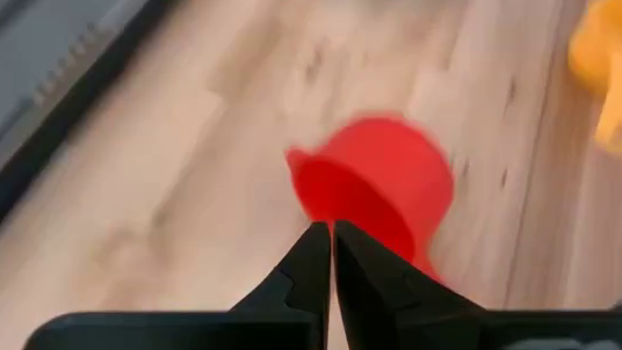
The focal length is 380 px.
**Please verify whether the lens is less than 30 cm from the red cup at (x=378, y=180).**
yes

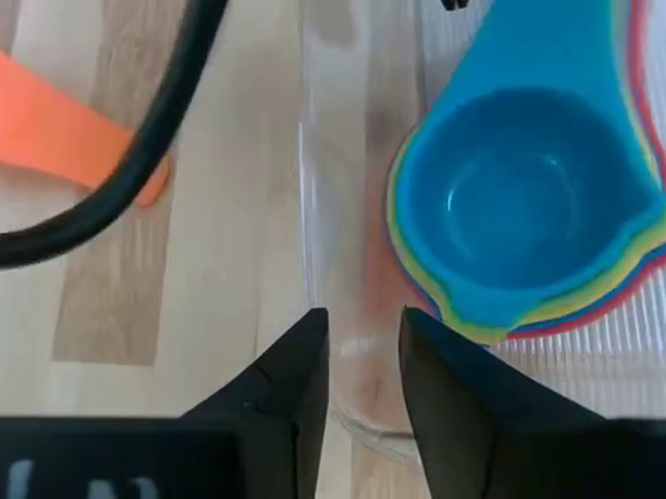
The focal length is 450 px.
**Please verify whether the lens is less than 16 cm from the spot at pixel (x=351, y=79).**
no

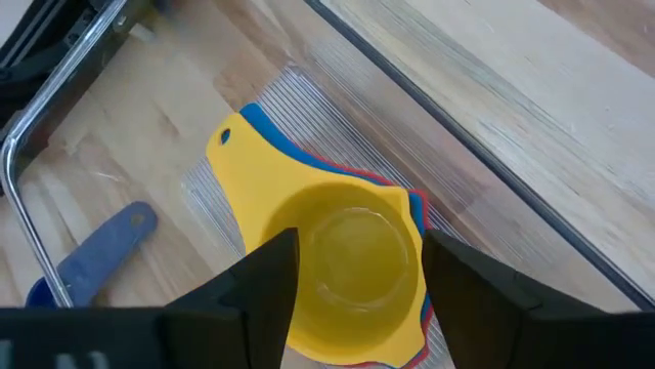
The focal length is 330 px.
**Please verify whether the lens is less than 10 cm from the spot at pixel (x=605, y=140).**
no

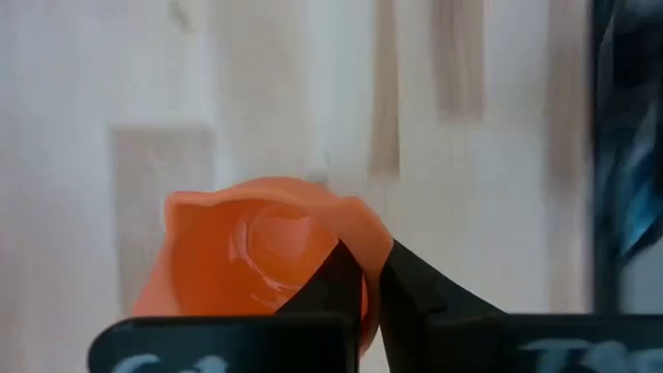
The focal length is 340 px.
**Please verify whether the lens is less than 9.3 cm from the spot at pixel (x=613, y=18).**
no

